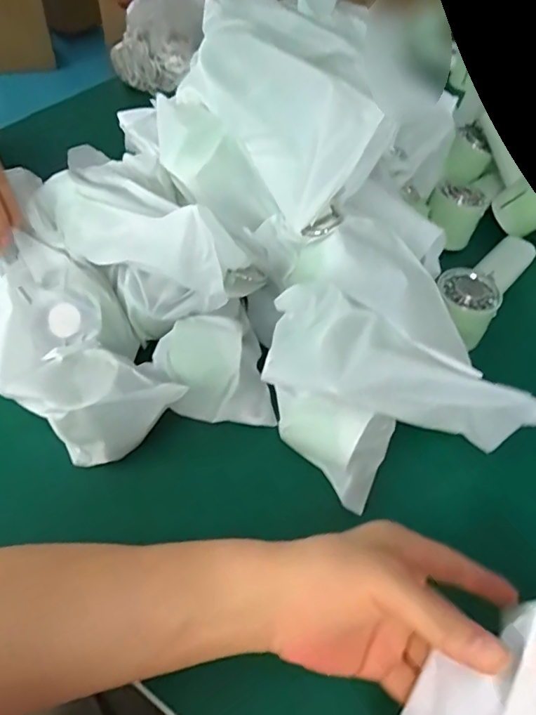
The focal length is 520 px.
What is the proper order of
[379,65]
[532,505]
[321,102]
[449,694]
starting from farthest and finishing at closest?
[379,65]
[532,505]
[321,102]
[449,694]

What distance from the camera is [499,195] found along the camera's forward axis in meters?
0.653

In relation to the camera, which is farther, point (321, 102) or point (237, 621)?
point (321, 102)

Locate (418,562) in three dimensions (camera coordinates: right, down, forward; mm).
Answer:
(95, 129, 328)

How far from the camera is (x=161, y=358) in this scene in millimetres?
450

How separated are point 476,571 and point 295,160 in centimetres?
32.7

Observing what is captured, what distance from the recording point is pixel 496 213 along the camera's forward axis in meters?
0.639

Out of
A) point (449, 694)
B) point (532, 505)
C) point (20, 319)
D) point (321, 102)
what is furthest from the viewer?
point (532, 505)

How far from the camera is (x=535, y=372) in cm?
57.3

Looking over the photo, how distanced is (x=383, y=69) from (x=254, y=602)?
763mm

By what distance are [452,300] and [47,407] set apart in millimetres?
383

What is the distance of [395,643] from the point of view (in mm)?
314

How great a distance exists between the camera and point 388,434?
0.450 m

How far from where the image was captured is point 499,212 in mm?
637

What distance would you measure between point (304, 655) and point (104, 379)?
0.241m

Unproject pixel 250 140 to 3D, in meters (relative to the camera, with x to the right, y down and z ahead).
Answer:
(-0.014, -0.179, 0.431)

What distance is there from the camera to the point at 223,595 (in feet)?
0.981

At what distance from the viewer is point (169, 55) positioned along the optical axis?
787 millimetres

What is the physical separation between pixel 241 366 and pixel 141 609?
8.17 inches

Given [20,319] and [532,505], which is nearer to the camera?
[20,319]

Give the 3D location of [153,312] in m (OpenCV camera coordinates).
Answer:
(-0.100, -0.040, 0.455)

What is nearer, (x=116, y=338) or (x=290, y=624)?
(x=290, y=624)
